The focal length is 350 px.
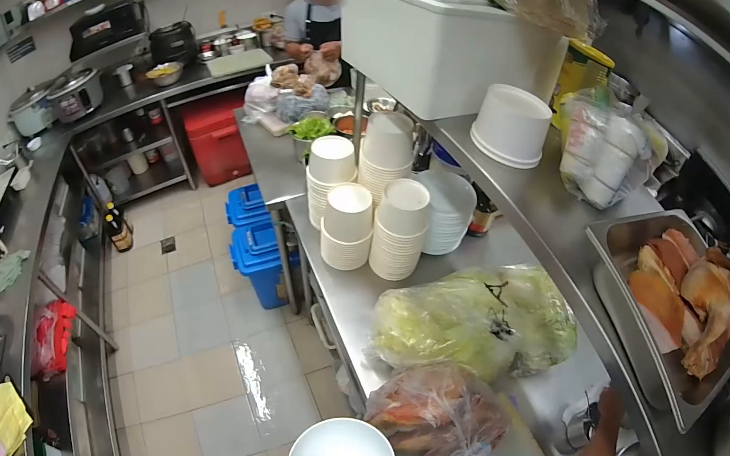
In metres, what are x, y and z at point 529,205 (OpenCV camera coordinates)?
(0.269, -0.043, 0.530)

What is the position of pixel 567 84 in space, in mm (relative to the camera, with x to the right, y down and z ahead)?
(397, -287, 558)

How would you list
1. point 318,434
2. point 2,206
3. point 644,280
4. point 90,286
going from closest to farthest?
point 644,280 < point 318,434 < point 2,206 < point 90,286

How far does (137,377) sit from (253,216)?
3.459ft

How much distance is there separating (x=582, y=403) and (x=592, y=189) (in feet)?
2.051

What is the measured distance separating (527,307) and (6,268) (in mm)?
1793

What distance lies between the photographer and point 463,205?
936 mm

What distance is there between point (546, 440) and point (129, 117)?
265.3cm

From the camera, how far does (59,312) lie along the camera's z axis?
101.1 centimetres

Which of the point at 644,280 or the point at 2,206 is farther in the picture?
the point at 2,206

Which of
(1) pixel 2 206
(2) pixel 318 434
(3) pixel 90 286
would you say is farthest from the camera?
(3) pixel 90 286

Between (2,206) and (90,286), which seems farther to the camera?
(90,286)

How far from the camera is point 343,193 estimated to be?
0.835 m

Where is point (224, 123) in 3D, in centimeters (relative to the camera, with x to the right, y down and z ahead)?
(-85.2, -67.9, 200.2)

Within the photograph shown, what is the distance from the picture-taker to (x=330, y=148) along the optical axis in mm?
871

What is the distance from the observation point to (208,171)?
2.171m

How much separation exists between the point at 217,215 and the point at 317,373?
1.239 metres

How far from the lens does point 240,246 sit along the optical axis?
57.75 inches

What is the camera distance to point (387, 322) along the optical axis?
0.751m

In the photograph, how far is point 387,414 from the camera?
0.595 metres

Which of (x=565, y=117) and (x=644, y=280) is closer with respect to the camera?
(x=644, y=280)

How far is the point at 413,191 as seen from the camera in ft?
2.671

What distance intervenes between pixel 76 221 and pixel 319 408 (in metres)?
1.745
